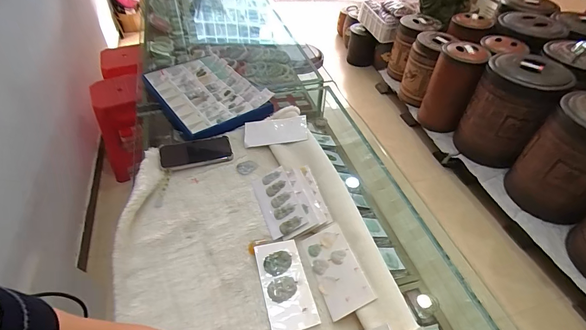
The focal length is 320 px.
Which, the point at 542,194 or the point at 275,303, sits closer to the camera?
the point at 275,303

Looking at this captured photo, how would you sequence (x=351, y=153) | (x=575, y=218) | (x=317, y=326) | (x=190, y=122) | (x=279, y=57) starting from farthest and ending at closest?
(x=575, y=218), (x=279, y=57), (x=351, y=153), (x=190, y=122), (x=317, y=326)

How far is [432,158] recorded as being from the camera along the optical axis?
2.095 meters

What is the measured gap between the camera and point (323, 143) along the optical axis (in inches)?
37.52

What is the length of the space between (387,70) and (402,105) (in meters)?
0.339

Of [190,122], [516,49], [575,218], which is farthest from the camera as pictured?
[516,49]

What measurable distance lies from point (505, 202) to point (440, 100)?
72.4cm

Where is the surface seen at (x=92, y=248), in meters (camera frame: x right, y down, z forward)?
(-0.942, 0.391, 1.504)

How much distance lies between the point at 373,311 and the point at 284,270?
0.527 feet

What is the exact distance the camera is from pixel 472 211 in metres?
1.766

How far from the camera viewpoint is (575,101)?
1.403 meters

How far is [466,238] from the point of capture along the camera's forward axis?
5.580 feet

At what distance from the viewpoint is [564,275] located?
141.5cm

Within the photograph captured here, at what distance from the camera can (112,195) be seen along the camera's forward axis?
1771 mm

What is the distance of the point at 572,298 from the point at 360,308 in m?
1.450

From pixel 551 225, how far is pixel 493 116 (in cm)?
60.1

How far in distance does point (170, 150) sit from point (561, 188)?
1675mm

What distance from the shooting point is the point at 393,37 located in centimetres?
239.7

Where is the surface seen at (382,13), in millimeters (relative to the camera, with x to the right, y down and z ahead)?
(696, -1183, 2498)

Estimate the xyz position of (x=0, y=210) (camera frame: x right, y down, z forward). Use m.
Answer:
(-1.307, 0.203, 1.433)

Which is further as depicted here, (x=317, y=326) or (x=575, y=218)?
(x=575, y=218)

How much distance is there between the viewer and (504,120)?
164.6 centimetres
